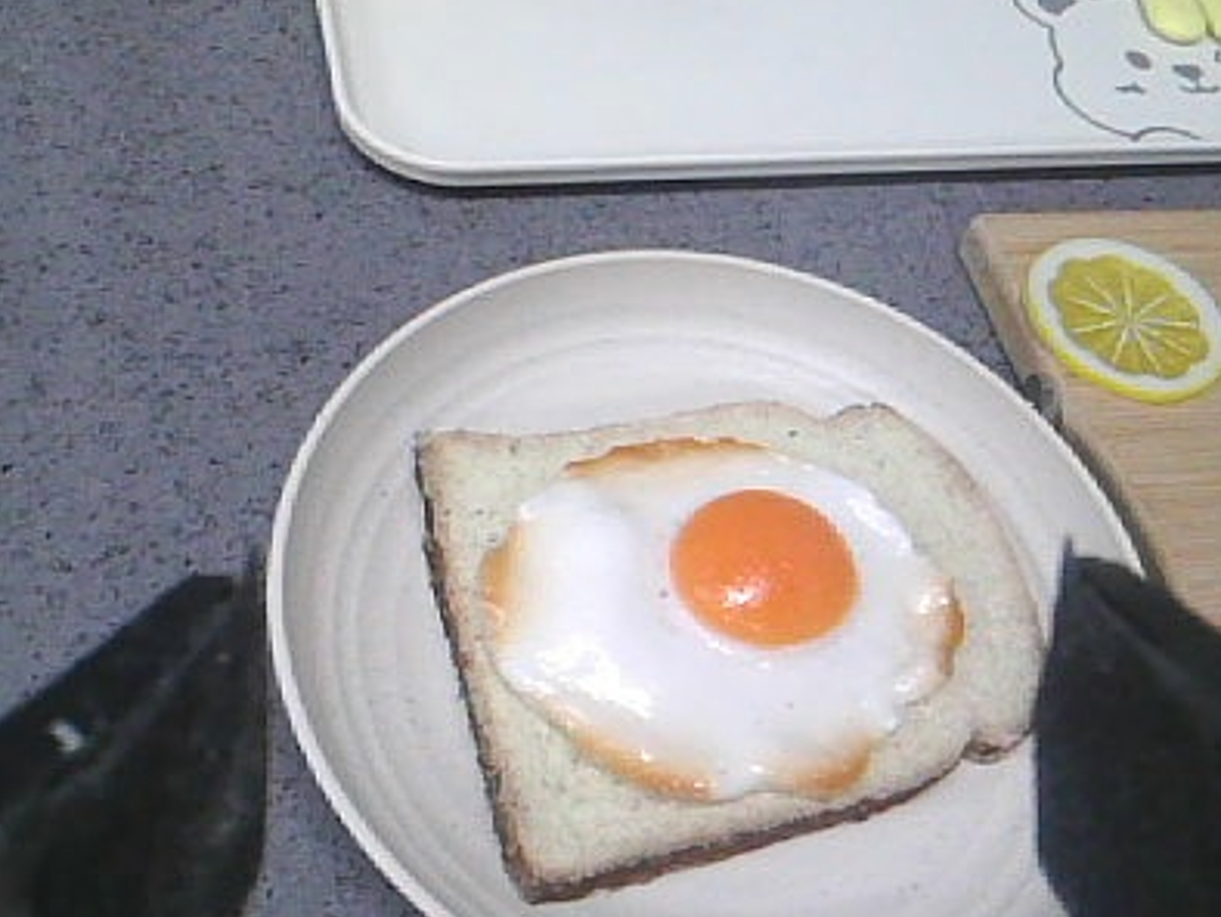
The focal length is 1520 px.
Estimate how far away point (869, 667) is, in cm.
32.9
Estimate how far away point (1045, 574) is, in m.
0.367
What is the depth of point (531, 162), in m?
0.433
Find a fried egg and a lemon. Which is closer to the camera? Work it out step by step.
Fried egg: at (711, 608), depth ≈ 32.7 cm
Lemon: at (1117, 308), depth ≈ 43.3 cm
Compare the depths: 32.7 < 43.3
Closer to the camera: fried egg
